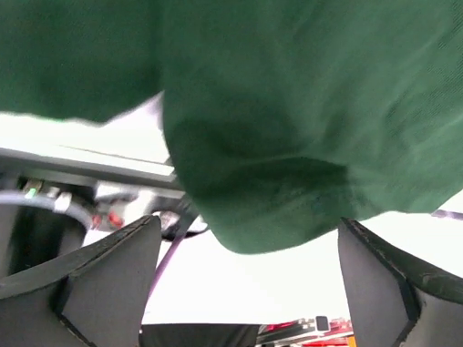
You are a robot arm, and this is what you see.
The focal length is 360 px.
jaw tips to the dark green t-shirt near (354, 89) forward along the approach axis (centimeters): 3.6
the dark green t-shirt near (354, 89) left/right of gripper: right
